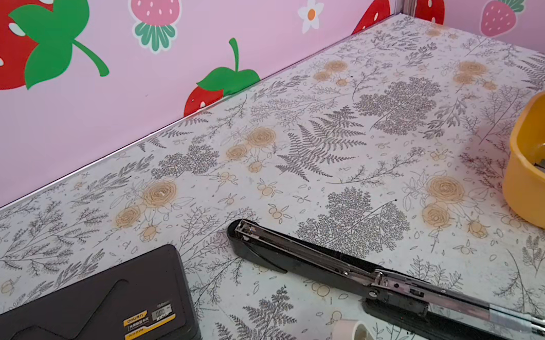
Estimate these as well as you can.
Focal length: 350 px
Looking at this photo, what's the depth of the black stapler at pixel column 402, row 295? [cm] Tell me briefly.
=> About 26.1 cm.
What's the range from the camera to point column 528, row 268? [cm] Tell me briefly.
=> About 29.2 cm.
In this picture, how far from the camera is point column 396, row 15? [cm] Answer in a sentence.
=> Its depth is about 72.9 cm.
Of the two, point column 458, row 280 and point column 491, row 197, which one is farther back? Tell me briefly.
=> Point column 491, row 197, by depth.
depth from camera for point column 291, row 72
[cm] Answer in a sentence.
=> It's about 59.4 cm away.
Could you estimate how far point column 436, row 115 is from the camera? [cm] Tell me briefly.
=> Depth: 46.4 cm.
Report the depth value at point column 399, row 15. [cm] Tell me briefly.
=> 72.8 cm from the camera.
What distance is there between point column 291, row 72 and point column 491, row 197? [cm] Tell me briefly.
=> approx 36.5 cm
